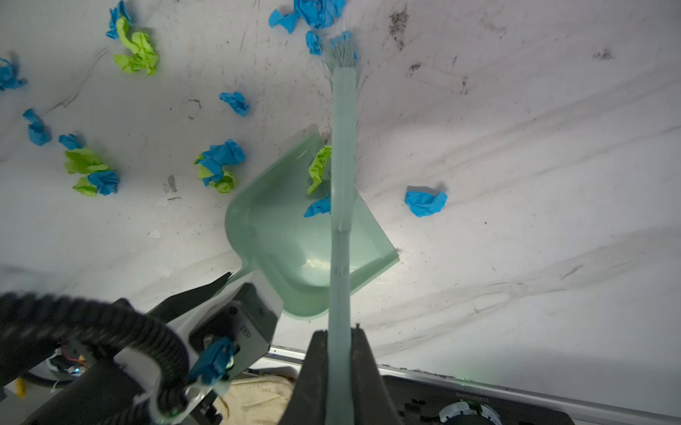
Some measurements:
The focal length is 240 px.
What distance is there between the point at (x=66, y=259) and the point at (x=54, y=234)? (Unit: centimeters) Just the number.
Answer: 3.5
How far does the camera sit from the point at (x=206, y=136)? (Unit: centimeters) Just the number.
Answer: 25.4
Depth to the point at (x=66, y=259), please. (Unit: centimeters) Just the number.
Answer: 33.5
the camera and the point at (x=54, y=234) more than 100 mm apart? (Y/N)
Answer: Y
